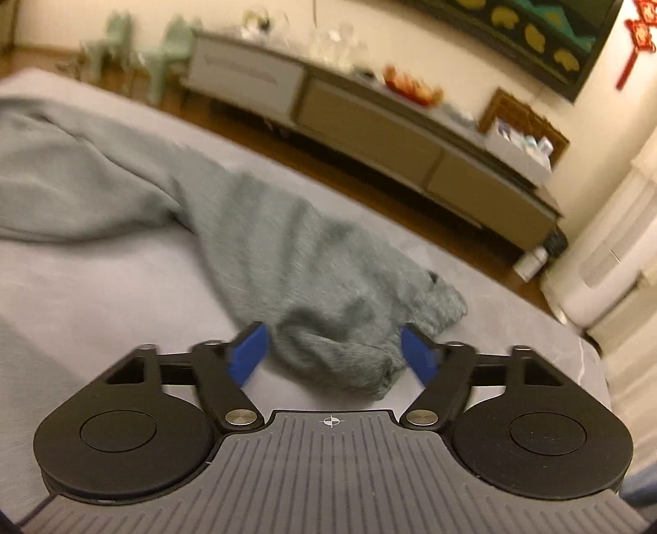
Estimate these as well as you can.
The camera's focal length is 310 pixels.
### The spot at pixel column 219, row 304 nearer to the lens than the long TV cabinet at column 370, row 119? Reply YES or NO.
YES

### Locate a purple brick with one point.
Not in this picture

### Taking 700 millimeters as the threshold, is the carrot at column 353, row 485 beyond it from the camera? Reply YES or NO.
Carrot not visible

